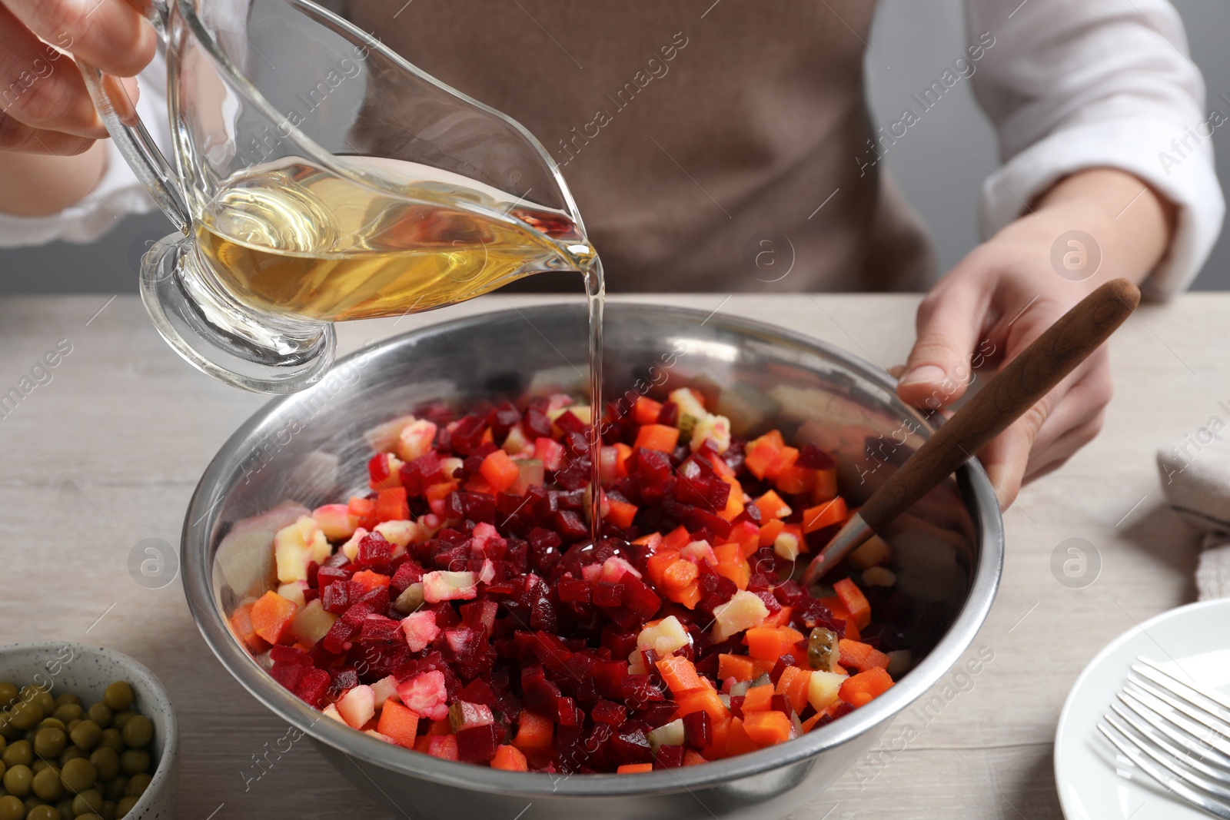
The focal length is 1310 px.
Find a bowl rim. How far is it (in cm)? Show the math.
Location: (600, 781)
Endpoints: (194, 615), (993, 590)
Span in pixels = √((993 - 194)² + (615 - 590)²) = 799 px
Physical span ≈ 24.6 cm
Depth = focal length · physical span / span in pixels = 1310 · 24.6 / 799 = 40.3 cm
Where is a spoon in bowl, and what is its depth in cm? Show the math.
Location: (985, 414)
Endpoints: (803, 579), (1133, 284)
Span in pixels = √((1133 - 803)² + (579 - 284)²) = 443 px
Physical span ≈ 15.6 cm
Depth = focal length · physical span / span in pixels = 1310 · 15.6 / 443 = 46.1 cm
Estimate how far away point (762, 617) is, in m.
0.48
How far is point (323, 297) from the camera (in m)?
0.42
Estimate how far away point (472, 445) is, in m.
0.58
